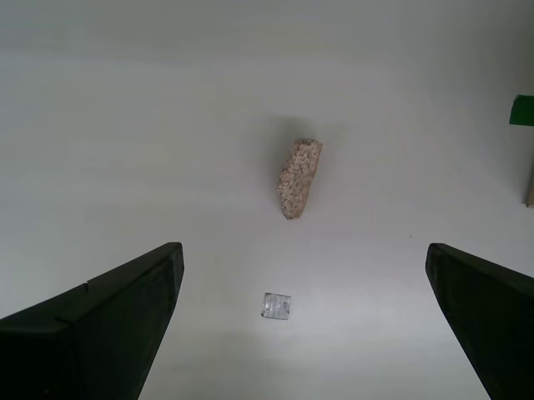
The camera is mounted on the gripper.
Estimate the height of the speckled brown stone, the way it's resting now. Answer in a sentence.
It's 39 millimetres tall.
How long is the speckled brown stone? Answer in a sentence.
I make the speckled brown stone about 63 millimetres.
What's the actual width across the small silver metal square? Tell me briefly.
About 25 millimetres across.
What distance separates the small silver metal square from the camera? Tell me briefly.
304 millimetres from the camera.
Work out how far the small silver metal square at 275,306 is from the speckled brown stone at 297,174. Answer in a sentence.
I get 130 millimetres.
